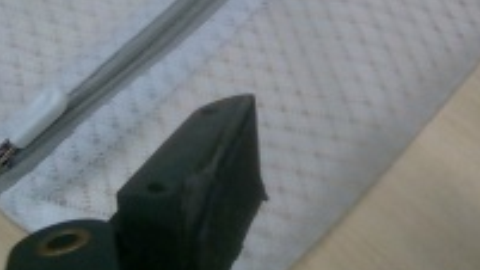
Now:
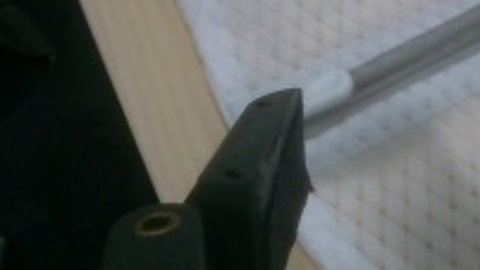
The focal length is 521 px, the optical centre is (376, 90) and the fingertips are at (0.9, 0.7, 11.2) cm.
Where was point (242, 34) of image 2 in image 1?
out of view
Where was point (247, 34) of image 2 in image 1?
out of view
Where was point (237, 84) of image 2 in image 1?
out of view
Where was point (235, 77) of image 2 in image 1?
out of view
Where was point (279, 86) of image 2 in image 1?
[9, 126]
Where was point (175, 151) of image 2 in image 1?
out of view
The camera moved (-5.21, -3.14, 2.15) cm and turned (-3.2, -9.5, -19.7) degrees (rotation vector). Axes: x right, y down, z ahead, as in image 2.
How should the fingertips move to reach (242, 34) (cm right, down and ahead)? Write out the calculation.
Same point in image 1: out of view, so can't triangulate
Depth ≈ 15.9 cm
Right of the camera = (x - centre x) × depth / focal length = (242 - 376) × 15.9 / 521 = -4.1 cm
Down from the camera = (y - centre y) × depth / focal length = (34 - 90) × 15.9 / 521 = -1.7 cm
From the fingertips = (right, down, depth) - fingertips = (-4.1, -1.7, 15.9) - (0.9, 0.7, 11.2) = (-5.0, -2.4, 4.7) cm
Is that point where the fingertips would close? no
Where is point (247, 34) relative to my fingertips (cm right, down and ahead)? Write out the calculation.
Same point in image 1: out of view, so can't triangulate
Depth ≈ 15.9 cm
Right of the camera = (x - centre x) × depth / focal length = (247 - 376) × 15.9 / 521 = -3.9 cm
Down from the camera = (y - centre y) × depth / focal length = (34 - 90) × 15.9 / 521 = -1.7 cm
From the fingertips = (right, down, depth) - fingertips = (-3.9, -1.7, 15.9) - (0.9, 0.7, 11.2) = (-4.8, -2.4, 4.7) cm
Is that point where the fingertips would close? no
